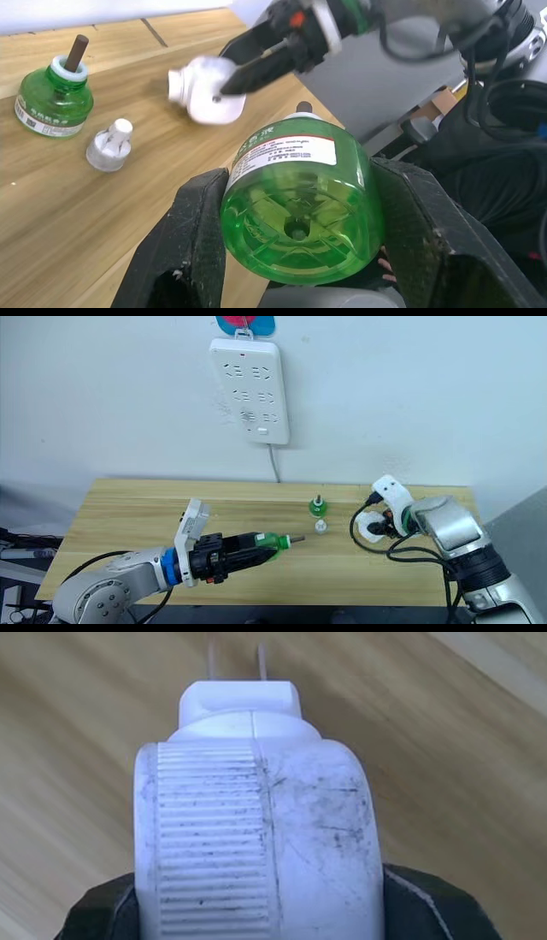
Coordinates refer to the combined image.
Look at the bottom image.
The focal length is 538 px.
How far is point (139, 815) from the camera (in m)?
0.092
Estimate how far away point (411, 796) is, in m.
0.155
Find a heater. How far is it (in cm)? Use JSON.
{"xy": [257, 881], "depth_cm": 8.6}
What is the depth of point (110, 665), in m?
0.164
